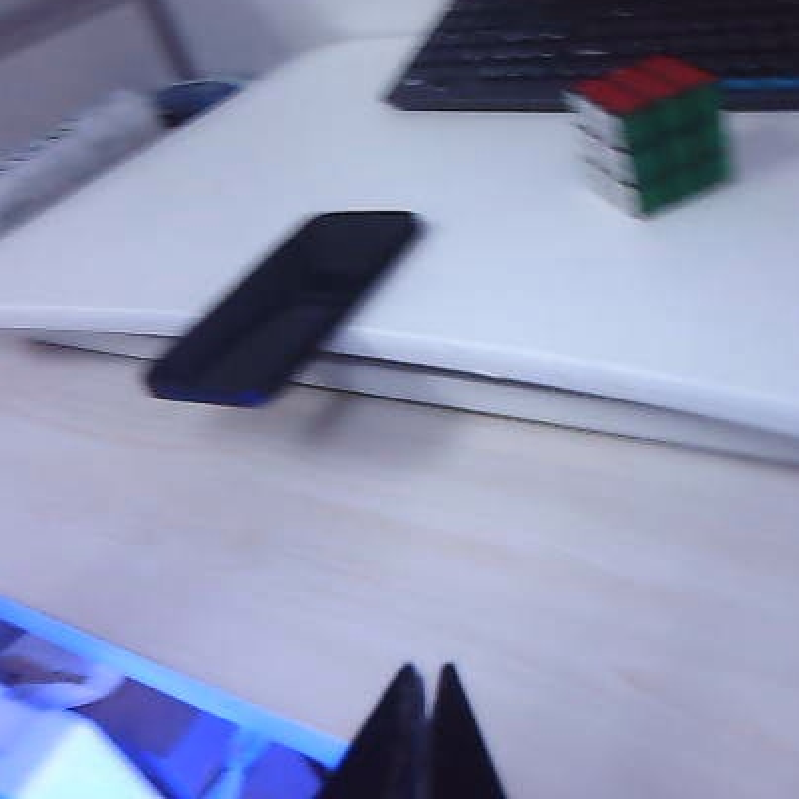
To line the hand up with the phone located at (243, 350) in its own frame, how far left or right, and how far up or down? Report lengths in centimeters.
left 13.1, then down 16.1

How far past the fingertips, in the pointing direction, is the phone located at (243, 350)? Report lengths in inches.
11.9

